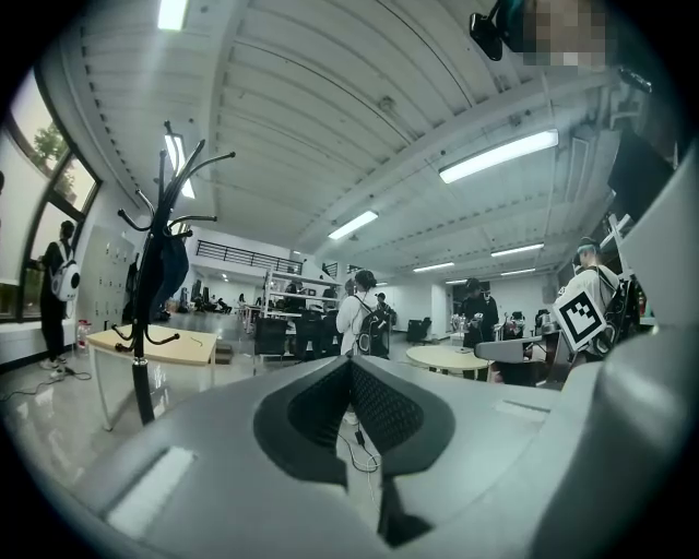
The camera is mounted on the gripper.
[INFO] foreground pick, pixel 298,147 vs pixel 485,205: pixel 298,147
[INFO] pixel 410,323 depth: 508 cm
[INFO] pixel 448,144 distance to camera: 116 cm
